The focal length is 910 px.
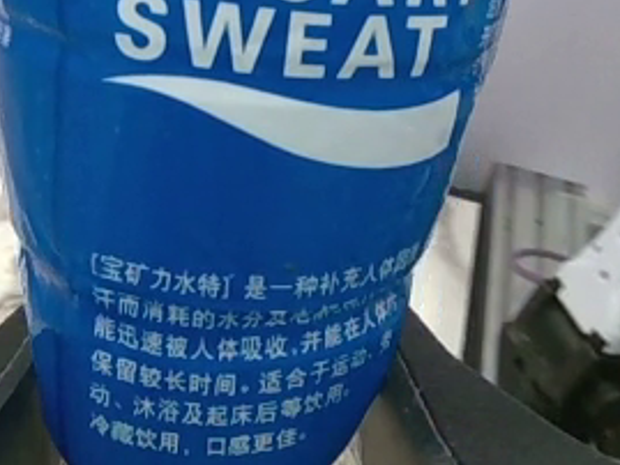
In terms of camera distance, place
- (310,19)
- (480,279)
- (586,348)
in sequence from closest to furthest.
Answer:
1. (310,19)
2. (586,348)
3. (480,279)

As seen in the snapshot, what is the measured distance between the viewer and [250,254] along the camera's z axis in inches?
3.41

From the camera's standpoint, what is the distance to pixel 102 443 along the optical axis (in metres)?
0.100

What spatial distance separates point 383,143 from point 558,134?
2.738ft

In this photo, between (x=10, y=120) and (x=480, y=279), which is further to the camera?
(x=480, y=279)

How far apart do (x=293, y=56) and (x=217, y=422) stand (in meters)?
0.041

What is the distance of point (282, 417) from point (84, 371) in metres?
0.022

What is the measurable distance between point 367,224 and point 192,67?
2.4cm

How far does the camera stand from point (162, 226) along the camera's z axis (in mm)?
85

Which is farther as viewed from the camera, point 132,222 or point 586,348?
point 586,348

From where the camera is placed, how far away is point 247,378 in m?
0.094

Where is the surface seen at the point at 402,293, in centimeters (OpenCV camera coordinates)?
(1.0, 0.7, 10.4)

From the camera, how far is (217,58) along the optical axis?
77mm

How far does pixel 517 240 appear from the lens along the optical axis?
0.847 metres

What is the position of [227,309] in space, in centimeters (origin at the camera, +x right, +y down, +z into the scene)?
(-0.8, 0.8, 8.9)

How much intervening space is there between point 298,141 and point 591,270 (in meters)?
0.519

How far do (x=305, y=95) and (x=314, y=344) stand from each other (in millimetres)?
28

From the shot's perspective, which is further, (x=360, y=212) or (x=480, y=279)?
(x=480, y=279)

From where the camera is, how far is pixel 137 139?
82mm

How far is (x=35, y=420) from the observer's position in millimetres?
103

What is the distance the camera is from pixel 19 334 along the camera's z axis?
114 millimetres

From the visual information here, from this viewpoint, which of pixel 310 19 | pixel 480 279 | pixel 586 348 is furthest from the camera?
pixel 480 279

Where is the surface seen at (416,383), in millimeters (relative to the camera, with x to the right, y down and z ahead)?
(11, 16, 100)
